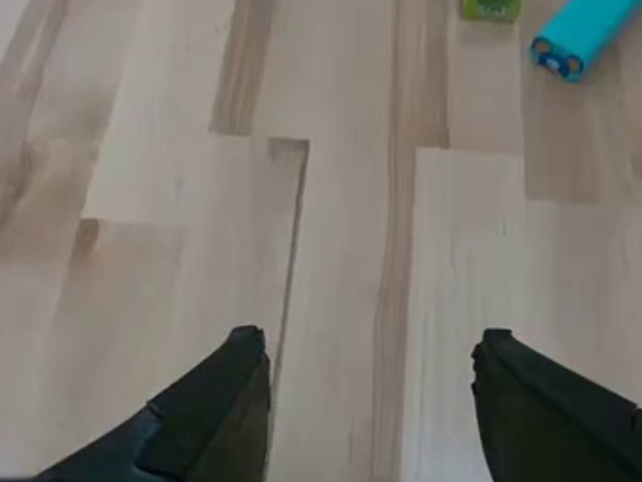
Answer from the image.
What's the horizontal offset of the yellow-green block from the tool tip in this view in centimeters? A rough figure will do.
right by 7 cm
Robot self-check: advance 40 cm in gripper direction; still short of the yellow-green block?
no
